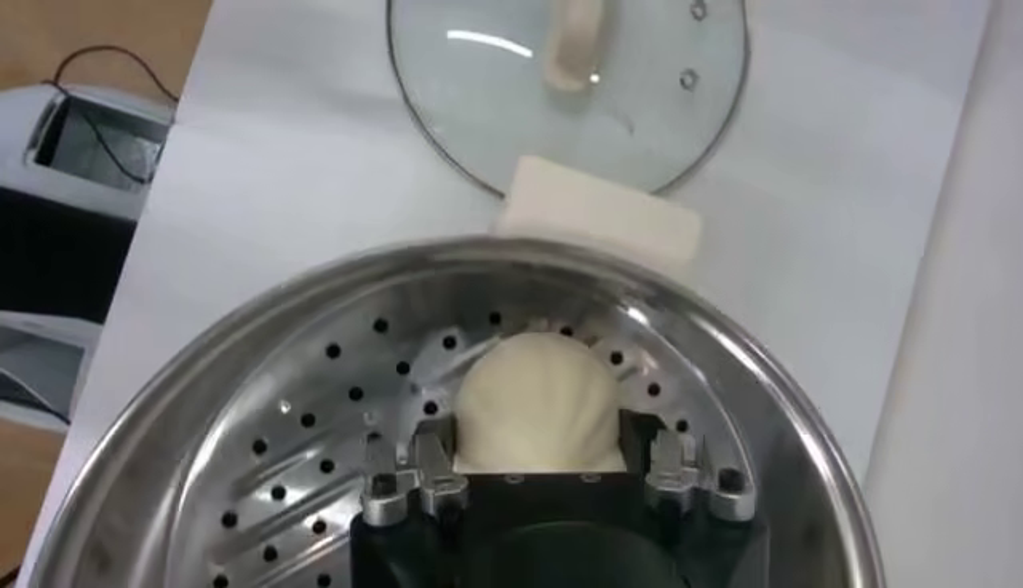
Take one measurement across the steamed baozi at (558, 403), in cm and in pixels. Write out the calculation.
Real span ≈ 7.1 cm
Opposite edges: (456, 403), (619, 403)
Span in the image = 619 - 456 = 163 px
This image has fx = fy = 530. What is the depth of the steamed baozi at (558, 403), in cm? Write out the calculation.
Distance = focal length × real span / span in the image = 530 × 7.1 / 163 = 23.1 cm
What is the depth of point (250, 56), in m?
0.387
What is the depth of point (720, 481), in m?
0.157
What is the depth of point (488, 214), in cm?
39.5
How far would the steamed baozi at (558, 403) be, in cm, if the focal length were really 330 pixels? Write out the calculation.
Distance = focal length × real span / span in the image = 330 × 7.1 / 163 = 14.4 cm
